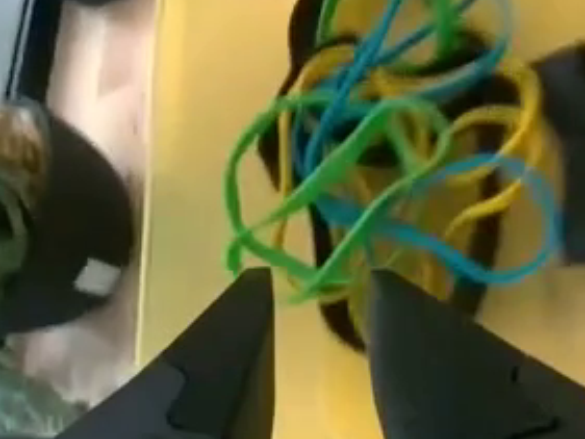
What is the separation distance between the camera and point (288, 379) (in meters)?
0.20

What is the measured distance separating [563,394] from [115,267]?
0.777ft

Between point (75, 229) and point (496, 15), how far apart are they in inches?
6.65

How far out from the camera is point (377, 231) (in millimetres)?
182

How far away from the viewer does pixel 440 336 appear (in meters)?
0.08

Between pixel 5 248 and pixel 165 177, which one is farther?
pixel 5 248

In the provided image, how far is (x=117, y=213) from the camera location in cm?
28.3

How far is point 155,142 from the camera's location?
197 millimetres

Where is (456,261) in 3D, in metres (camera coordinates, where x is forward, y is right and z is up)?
(0.173, 0.041, -0.010)

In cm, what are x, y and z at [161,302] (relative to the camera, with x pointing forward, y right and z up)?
(17.9, -3.5, -2.2)

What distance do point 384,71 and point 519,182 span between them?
5.5 centimetres

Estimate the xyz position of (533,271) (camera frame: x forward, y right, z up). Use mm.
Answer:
(180, 63, -13)

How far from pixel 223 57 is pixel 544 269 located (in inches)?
4.77

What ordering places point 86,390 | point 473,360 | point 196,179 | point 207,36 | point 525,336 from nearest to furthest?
point 473,360 < point 525,336 < point 196,179 < point 207,36 < point 86,390

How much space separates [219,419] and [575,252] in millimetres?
123

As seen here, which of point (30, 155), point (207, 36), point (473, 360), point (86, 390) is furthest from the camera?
point (86, 390)

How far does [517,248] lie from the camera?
182 millimetres

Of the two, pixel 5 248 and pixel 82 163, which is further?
pixel 82 163

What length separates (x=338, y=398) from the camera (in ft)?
0.65

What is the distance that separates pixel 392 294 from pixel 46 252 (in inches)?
7.27

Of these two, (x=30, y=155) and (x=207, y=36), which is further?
(x=30, y=155)

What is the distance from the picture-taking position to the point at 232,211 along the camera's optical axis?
202 millimetres

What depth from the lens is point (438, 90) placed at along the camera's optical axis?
0.599 feet
